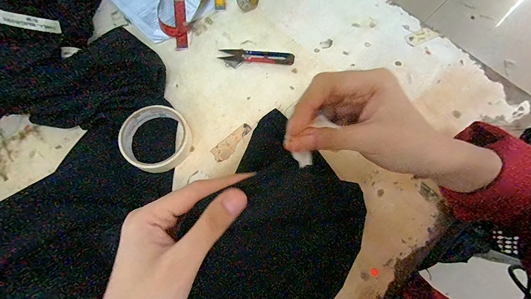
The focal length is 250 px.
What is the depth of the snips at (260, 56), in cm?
39.8
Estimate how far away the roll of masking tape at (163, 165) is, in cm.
34.0
